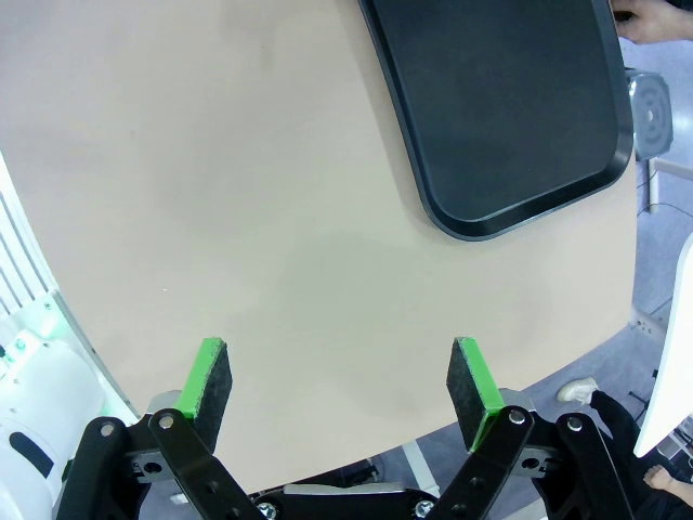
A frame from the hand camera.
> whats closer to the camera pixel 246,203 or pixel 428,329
Pixel 246,203
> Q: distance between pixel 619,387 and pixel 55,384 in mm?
2644 mm
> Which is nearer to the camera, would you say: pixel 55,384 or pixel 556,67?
Pixel 556,67
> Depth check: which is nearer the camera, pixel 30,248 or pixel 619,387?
Pixel 30,248
